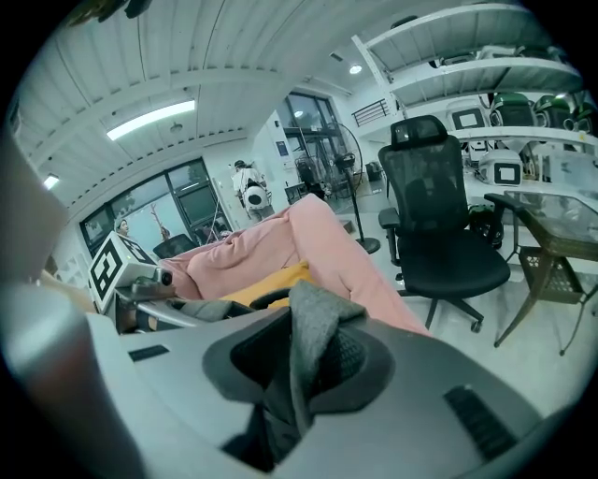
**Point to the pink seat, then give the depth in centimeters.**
(281,239), 45 centimetres

